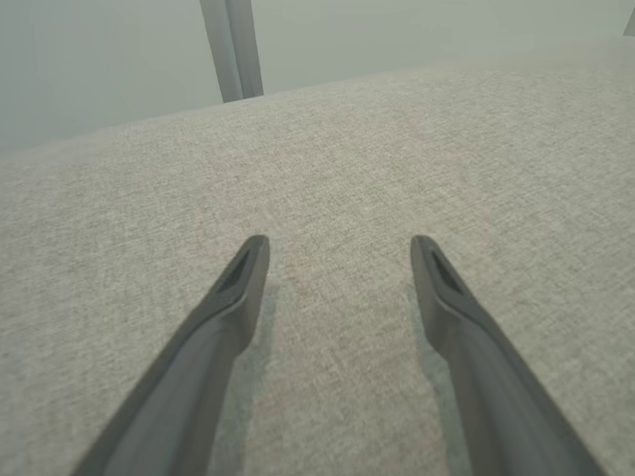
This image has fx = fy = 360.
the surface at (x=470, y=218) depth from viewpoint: 13 cm
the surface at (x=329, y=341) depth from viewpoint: 10 cm
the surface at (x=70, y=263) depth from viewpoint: 12 cm
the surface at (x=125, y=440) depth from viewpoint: 6 cm
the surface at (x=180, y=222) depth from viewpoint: 14 cm
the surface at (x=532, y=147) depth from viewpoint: 17 cm
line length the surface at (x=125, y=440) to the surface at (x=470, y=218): 12 cm
